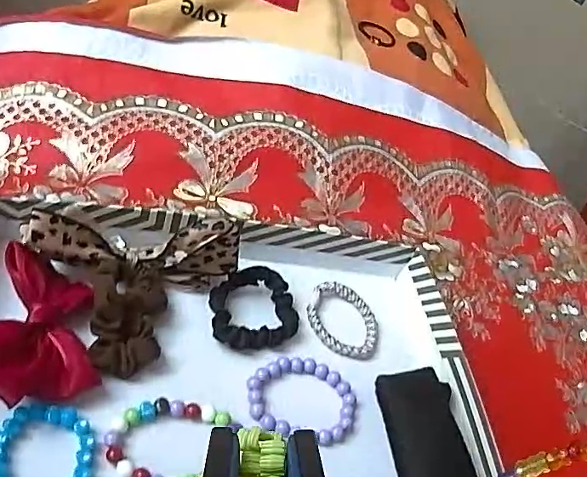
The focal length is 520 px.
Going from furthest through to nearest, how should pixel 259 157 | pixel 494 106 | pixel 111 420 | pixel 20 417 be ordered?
pixel 494 106 → pixel 259 157 → pixel 111 420 → pixel 20 417

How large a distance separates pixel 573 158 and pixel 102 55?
1.05 meters

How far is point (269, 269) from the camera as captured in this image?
1.188ft

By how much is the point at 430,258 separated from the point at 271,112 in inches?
7.90

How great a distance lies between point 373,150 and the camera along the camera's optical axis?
0.52 m

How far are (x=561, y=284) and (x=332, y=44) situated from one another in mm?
363

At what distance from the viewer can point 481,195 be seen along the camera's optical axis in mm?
564

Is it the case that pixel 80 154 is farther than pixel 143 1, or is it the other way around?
pixel 143 1

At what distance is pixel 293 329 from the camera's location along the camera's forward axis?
0.35m

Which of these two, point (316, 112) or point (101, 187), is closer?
point (101, 187)

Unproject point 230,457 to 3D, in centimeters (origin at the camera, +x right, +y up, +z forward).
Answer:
(-1.3, -4.4, 9.9)

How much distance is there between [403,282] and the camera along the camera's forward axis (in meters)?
0.42

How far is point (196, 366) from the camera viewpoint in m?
0.31

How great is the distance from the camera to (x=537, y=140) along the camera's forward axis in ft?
3.45

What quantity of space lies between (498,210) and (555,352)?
182 millimetres

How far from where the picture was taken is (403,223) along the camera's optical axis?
1.647 ft

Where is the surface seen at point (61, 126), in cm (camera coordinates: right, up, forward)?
(-19.2, 10.0, 40.7)

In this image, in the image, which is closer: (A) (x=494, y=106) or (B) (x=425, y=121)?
(B) (x=425, y=121)

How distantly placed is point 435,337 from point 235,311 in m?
0.15

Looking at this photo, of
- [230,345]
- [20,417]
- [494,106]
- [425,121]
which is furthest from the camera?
[494,106]

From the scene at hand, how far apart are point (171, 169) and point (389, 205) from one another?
0.692ft

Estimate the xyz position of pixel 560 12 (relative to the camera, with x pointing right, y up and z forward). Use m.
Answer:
(0.502, 0.445, 0.839)

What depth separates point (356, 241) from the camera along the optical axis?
0.40 metres
